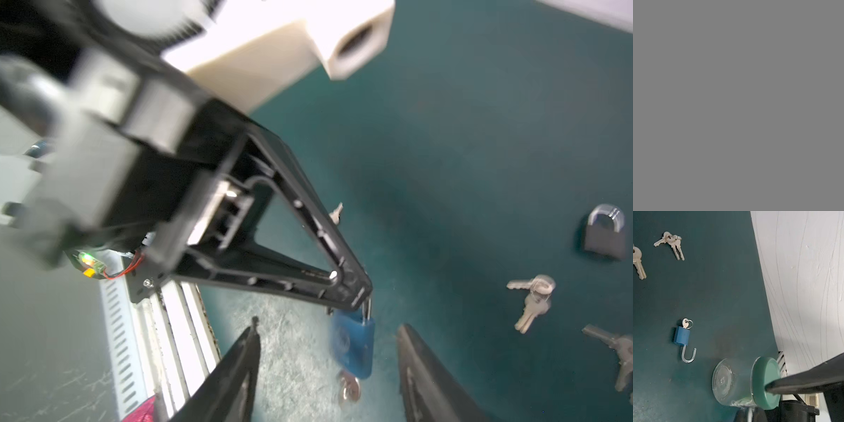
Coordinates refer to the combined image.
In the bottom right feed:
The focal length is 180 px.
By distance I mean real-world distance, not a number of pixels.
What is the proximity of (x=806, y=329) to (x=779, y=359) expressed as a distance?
14.1cm

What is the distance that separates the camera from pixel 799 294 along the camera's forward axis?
2.108 feet

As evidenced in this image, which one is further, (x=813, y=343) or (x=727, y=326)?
(x=813, y=343)

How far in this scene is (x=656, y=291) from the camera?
277mm

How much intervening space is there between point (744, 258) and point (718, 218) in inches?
4.87

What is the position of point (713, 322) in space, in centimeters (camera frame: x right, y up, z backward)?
(-4.9, -1.0, -38.2)

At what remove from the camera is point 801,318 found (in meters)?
0.658

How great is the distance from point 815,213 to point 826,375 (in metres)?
0.605

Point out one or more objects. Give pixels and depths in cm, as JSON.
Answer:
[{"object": "green-lidded jar", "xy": [742, 384], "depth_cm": 31.7}]

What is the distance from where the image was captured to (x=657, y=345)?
268 millimetres

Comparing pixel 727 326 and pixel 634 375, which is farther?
pixel 727 326

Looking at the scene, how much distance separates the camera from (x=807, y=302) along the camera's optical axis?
2.083ft

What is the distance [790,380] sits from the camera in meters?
0.108

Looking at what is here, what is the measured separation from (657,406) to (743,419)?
0.215 meters

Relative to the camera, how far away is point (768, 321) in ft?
2.036

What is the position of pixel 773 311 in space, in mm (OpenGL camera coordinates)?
(133, 18, -704)

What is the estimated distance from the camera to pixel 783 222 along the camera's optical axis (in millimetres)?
626

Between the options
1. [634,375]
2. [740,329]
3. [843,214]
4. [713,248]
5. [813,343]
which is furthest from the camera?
[813,343]
